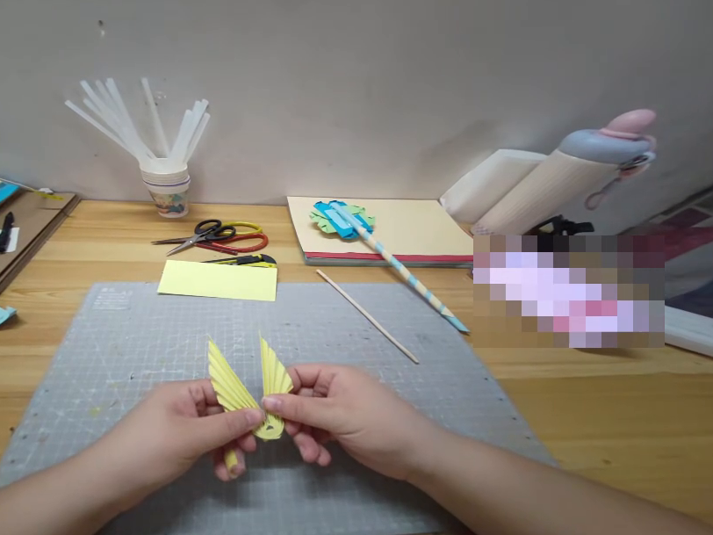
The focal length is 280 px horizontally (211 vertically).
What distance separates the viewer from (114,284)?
267mm

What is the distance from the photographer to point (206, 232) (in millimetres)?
389

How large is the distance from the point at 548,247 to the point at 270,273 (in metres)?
0.521

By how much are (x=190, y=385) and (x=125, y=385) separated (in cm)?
9.7

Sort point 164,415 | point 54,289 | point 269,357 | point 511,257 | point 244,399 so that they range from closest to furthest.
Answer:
point 164,415
point 244,399
point 269,357
point 54,289
point 511,257

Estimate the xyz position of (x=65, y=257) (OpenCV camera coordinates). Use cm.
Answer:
(-38.3, -2.2, 27.1)

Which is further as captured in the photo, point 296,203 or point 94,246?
point 296,203

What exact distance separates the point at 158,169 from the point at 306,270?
28.4 centimetres

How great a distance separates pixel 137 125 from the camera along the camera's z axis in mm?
321

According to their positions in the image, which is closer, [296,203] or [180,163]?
[180,163]

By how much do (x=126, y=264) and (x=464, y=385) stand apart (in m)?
0.435

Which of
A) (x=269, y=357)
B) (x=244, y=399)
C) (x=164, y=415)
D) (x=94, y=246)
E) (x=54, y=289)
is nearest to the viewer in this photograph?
(x=164, y=415)

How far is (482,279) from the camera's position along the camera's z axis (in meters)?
0.484

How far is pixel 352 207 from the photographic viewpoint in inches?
19.69

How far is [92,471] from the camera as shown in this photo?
10.6cm

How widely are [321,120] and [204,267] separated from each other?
329 mm

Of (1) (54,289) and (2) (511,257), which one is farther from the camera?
(2) (511,257)

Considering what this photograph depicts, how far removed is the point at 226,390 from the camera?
7.23 inches

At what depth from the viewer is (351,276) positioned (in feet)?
1.371

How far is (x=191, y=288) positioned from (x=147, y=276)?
0.233 ft

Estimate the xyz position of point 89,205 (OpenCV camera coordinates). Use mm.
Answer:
(-448, -152, 367)

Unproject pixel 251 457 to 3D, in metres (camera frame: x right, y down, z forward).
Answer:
(-0.078, 0.203, 0.201)

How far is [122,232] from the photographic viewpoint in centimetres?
34.4
